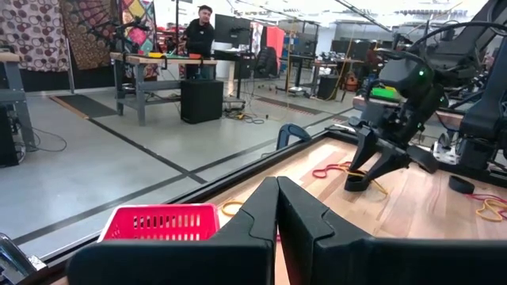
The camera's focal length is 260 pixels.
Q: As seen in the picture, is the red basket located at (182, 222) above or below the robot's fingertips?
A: below
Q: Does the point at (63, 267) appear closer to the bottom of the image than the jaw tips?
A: yes
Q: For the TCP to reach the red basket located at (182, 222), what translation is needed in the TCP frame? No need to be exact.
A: 9 centimetres left, 13 centimetres down and 15 centimetres forward
